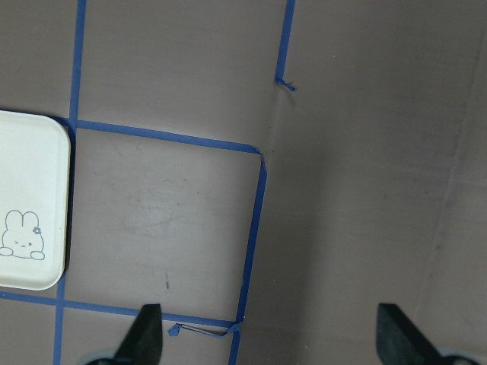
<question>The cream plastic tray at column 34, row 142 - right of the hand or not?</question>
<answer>No</answer>
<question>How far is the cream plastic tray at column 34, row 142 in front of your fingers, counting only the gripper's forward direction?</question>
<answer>11.1 inches along the approach axis.</answer>
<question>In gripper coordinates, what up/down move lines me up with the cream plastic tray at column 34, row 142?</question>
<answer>You'd move 3.0 inches up.</answer>
